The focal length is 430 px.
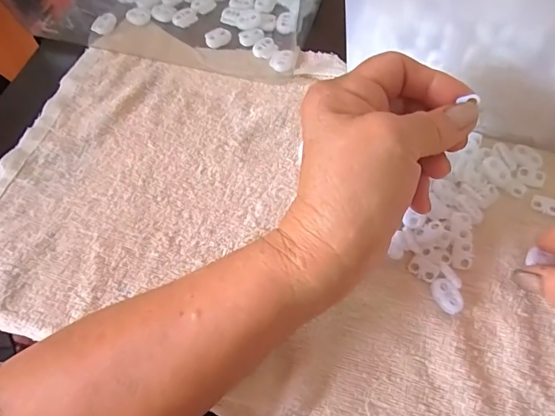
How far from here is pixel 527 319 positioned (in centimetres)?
25.5

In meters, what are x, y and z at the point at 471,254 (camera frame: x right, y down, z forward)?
(0.124, 0.030, 0.272)

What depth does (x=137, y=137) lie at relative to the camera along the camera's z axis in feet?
1.09

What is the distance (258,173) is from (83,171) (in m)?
0.13

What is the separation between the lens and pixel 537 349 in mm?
248

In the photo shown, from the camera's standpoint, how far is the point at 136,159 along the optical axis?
0.32 m

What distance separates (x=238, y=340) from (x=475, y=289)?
0.16 meters

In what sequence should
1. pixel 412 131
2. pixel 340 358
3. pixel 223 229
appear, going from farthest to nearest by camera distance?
1. pixel 223 229
2. pixel 340 358
3. pixel 412 131

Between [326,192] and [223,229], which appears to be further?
[223,229]

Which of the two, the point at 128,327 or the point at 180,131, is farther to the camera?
the point at 180,131

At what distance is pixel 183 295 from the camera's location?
0.20 meters

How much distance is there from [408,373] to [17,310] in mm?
244

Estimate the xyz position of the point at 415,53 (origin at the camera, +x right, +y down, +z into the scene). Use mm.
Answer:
(88, -99, 272)

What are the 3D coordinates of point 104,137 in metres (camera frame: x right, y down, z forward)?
(-0.135, -0.055, 0.332)

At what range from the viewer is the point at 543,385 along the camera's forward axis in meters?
0.24

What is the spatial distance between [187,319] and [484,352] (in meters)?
0.17

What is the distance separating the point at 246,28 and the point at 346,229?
0.837ft

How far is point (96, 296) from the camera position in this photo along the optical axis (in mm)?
275

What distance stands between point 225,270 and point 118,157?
168 millimetres

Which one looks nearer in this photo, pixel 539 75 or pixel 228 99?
pixel 539 75

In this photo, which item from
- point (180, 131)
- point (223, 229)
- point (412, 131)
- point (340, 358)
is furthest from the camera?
point (180, 131)

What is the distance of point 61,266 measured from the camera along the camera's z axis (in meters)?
0.28

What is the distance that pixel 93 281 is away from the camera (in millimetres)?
278
